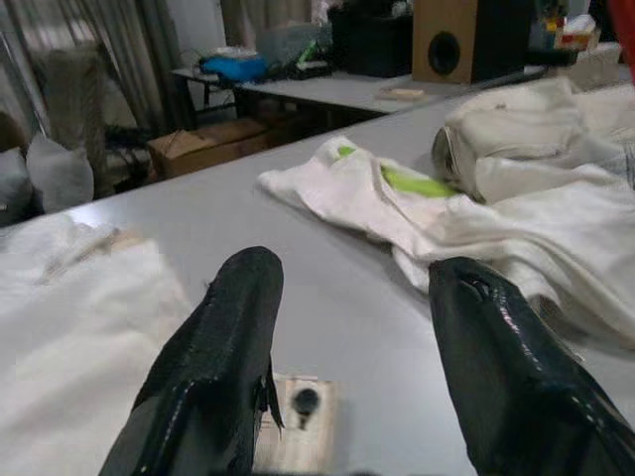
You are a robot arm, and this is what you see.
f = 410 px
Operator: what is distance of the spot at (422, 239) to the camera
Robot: ~38.5 cm
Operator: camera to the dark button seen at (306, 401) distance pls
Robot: ~24.7 cm
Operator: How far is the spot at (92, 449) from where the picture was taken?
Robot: ~14.1 cm
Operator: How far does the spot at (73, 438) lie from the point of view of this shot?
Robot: ~14.0 cm
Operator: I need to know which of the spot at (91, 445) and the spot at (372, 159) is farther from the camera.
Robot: the spot at (372, 159)
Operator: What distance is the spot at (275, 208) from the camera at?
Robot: ~52.4 cm
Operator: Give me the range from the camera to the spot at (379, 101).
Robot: ~98.8 cm
